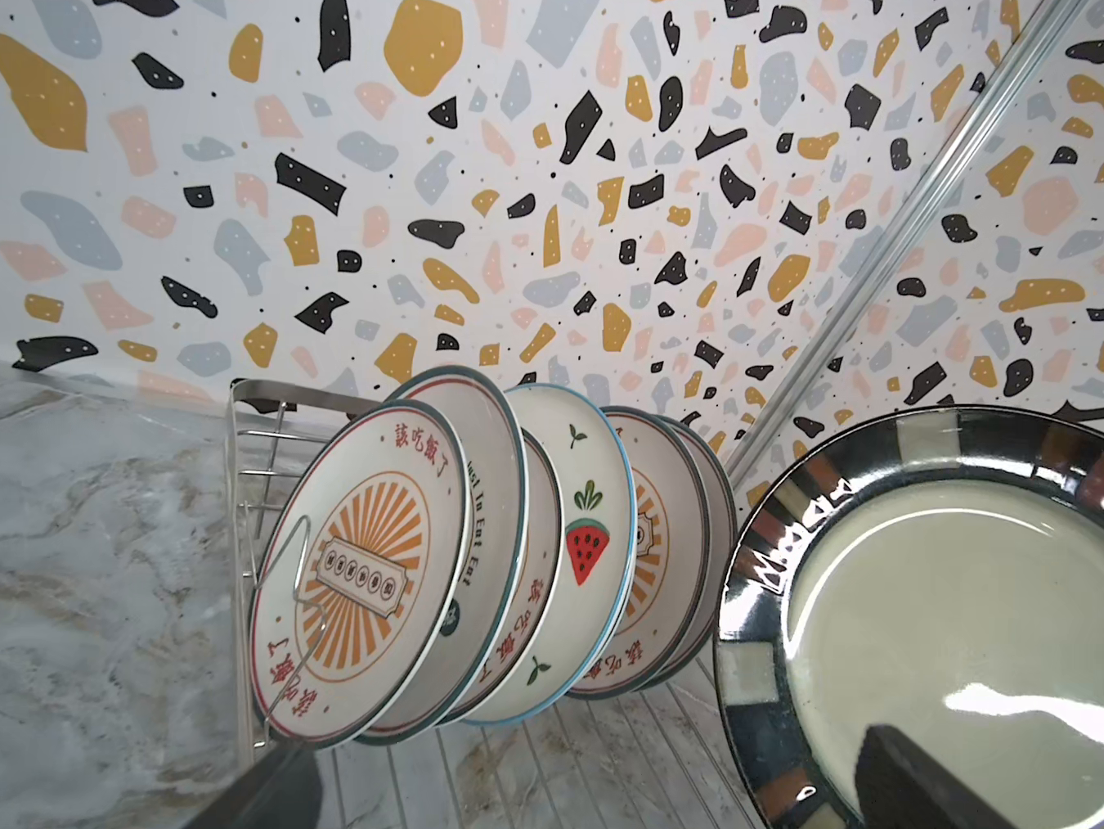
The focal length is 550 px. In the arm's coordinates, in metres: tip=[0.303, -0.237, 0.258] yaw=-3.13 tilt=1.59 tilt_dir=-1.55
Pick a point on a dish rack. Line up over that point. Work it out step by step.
Dish rack: at (588, 811)
Going straight down, the gripper lands: below the image
Gap right in the image ≈ 0.135 m
Gap up in the image ≈ 0.173 m
Image right, in the arm's axes = (cos(yaw), sin(yaw)) = (cos(-3.13), sin(-3.13)) = (-1.000, -0.012)
Image up, in the arm's axes = (-sin(yaw), cos(yaw)) = (0.012, -1.000)
Move = gap right × image right + gap up × image up = 0.135 × (-1.000, -0.012) + 0.173 × (0.012, -1.000) = (-0.133, -0.175) m
Goal = tip + move = (0.303, -0.237) + (-0.133, -0.175) = (0.170, -0.412) m
Distance to move = √((-0.133)² + (-0.175)²) = 0.220 m
Already lined up (within 0.02 m)? 0.220 ≥ 0.02, so no
